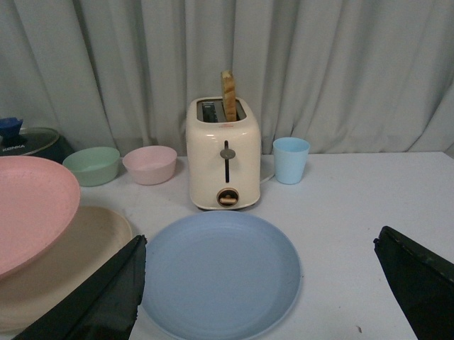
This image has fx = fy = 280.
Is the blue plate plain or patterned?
Plain
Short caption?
Toaster and dishes on a white table
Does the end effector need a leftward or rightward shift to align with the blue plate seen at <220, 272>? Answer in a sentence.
To bring the tool in line with the blue plate seen at <220, 272>, nudge it left.
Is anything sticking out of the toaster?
Yes, something brown
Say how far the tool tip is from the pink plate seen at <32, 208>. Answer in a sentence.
The Euclidean distance from the gripper fingertips to the pink plate seen at <32, 208> is 16 in.
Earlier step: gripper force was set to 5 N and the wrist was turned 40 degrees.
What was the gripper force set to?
The gripper force was set to 5 N.
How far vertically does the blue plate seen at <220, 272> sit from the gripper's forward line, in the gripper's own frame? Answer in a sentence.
Seen from the wrist camera, the blue plate seen at <220, 272> sits off the gripper axis vertically, at 10 in down.
